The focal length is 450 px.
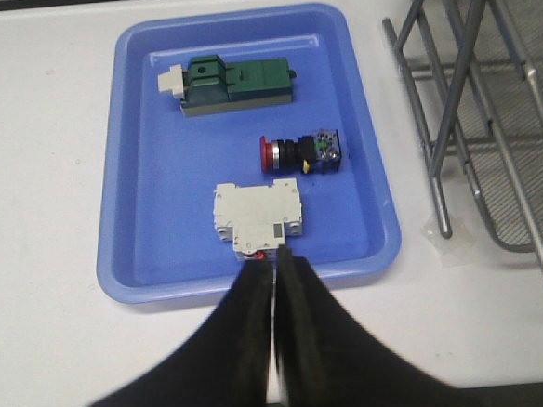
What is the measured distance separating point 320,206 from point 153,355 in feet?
0.637

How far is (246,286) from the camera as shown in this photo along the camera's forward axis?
105mm

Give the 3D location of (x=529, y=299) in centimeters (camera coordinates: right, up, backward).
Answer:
(21.6, -8.0, -38.8)

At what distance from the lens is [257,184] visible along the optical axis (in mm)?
446

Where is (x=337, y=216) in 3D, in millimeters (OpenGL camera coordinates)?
(62, -12, -425)

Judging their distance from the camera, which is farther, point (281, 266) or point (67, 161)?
point (67, 161)

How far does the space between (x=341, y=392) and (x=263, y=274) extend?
5.2 centimetres

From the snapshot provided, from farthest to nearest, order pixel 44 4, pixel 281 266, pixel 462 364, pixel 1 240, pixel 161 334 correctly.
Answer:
pixel 44 4 > pixel 1 240 > pixel 161 334 > pixel 462 364 > pixel 281 266

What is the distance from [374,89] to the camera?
1.614ft

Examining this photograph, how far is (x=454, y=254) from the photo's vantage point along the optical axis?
40.8cm

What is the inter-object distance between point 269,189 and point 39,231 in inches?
8.97

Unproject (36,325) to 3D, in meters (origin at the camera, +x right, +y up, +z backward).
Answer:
(-0.204, -0.106, -0.406)

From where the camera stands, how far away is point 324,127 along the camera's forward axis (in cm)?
47.0

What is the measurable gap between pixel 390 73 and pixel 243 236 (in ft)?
0.849

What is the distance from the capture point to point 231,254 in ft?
1.365

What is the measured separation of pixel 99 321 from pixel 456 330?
0.301 meters

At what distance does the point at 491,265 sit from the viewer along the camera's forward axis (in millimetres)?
403

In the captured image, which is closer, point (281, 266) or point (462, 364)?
point (281, 266)

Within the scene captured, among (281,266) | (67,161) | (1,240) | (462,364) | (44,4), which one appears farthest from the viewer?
(44,4)

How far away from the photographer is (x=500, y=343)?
0.374 m

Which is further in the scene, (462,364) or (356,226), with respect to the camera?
(356,226)

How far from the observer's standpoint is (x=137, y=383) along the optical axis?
0.067 m
